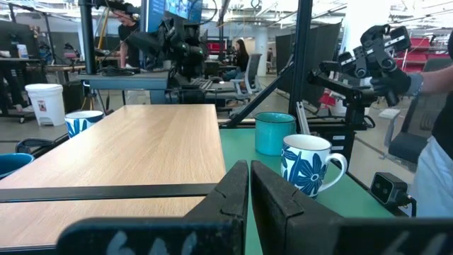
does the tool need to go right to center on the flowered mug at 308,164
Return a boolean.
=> true
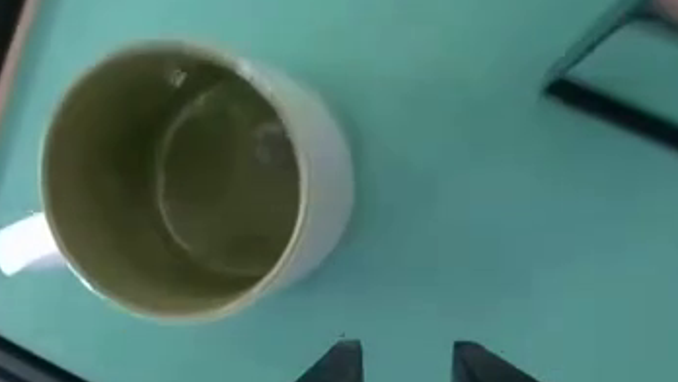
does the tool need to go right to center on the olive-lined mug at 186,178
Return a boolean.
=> false
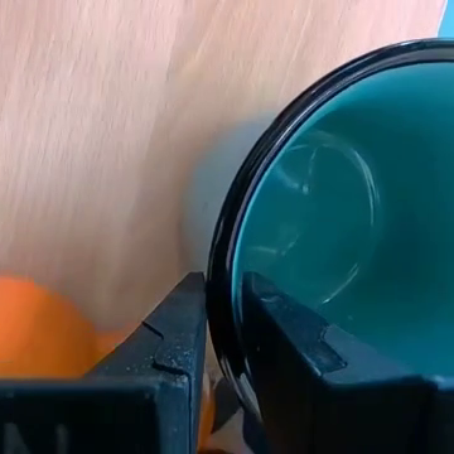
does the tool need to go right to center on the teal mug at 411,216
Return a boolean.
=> true
